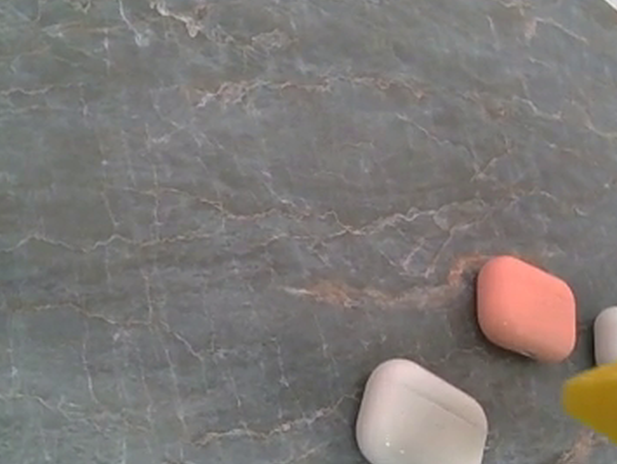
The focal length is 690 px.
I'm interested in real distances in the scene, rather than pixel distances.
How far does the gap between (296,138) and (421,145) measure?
7.7 centimetres

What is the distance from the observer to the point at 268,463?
23.9cm

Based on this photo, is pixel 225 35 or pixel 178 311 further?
pixel 225 35

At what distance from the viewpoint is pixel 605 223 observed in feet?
1.39

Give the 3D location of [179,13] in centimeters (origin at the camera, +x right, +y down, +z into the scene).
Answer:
(-5.3, -8.9, 28.8)

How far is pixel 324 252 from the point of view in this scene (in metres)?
0.29

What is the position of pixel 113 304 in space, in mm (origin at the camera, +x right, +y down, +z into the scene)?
(-65, 25, 228)

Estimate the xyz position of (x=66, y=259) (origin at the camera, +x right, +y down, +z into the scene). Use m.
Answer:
(-0.080, 0.009, 0.225)

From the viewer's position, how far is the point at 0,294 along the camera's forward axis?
20.9 cm

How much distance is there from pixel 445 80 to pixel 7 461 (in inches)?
11.22

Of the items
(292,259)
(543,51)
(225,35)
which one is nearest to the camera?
(292,259)

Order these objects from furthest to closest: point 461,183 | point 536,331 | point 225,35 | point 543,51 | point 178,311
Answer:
point 543,51 → point 461,183 → point 536,331 → point 225,35 → point 178,311

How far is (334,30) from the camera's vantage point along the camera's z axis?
0.34 meters

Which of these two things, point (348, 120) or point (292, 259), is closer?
point (292, 259)

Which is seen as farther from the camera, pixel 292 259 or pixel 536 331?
pixel 536 331

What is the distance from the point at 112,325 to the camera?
0.23m

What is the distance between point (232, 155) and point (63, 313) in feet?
0.31

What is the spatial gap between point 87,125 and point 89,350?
81mm

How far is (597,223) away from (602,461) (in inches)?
5.71

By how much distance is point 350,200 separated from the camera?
12.04 inches

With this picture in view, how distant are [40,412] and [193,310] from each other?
2.49 inches

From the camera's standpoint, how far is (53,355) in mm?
211

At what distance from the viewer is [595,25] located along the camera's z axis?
503 millimetres
